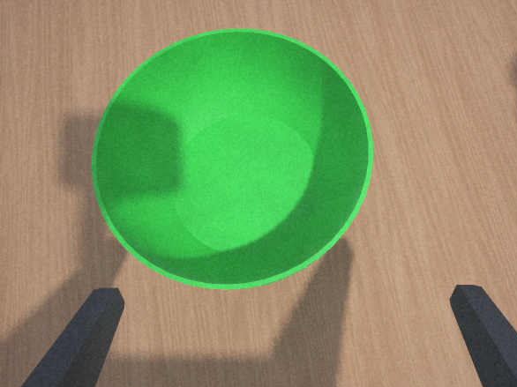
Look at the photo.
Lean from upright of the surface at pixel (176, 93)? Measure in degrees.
19
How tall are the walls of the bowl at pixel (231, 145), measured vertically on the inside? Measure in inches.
1.6
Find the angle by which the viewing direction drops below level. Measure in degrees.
72
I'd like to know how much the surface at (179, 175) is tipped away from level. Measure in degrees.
0
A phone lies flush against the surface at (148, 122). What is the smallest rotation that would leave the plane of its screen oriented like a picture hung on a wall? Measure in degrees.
19
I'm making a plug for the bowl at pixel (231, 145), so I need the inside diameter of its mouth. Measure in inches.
4.2
